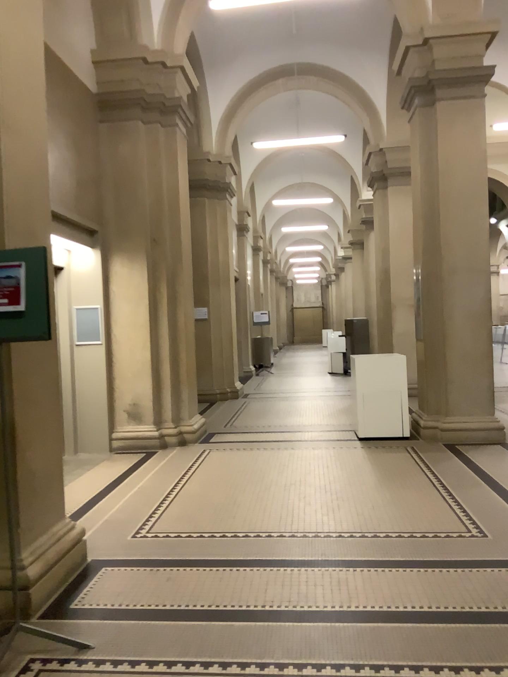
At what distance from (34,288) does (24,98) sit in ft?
4.08

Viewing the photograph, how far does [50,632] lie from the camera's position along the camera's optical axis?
260 centimetres

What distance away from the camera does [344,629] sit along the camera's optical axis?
261 cm

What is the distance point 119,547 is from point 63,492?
52 cm

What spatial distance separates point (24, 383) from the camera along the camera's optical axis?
298 cm

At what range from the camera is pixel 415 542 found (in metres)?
3.58

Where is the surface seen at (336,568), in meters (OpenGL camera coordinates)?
(0.47, -1.35, -3.27)

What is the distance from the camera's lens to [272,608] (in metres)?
2.84

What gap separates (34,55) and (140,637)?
3.05 m

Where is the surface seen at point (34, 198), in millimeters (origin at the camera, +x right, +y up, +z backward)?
(-1217, 763, -3098)

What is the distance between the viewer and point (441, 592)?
116 inches

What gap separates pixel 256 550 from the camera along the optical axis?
11.7ft

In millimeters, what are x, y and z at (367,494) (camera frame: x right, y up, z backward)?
(899, -1260, -4477)

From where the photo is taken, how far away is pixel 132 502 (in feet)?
15.0

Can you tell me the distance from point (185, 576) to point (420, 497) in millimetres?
2033

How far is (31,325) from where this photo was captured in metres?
2.42

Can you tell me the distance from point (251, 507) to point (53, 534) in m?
1.58
